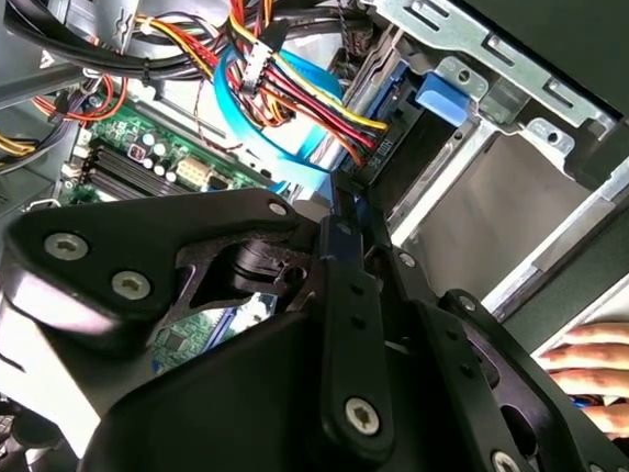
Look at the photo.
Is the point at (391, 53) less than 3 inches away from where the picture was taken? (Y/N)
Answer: N
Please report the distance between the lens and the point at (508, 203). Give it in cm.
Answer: 22.3 centimeters
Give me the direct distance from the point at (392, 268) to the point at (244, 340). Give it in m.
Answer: 0.055 meters
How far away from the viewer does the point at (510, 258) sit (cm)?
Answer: 19.8 centimeters
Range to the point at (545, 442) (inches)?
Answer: 3.5 inches
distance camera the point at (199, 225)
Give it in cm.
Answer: 9.2 centimeters
